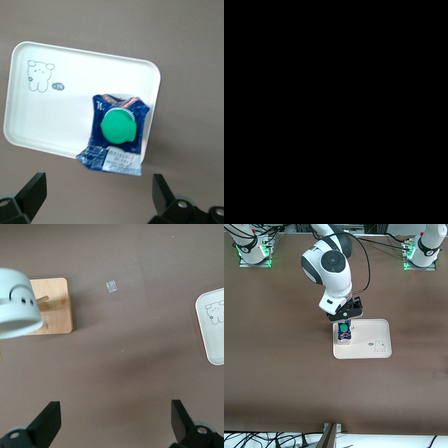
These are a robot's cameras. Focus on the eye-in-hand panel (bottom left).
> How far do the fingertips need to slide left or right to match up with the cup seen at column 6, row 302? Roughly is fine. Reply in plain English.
The left/right gap between the gripper fingers and the cup seen at column 6, row 302 measures 164 millimetres left.
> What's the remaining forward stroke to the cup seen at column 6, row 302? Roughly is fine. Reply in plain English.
Along the tool axis, the cup seen at column 6, row 302 sits beyond the tool tip by 110 millimetres.
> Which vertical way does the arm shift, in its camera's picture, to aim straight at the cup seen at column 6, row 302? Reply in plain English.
From the wrist cam's viewpoint, getting the tool on the cup seen at column 6, row 302 means going up.
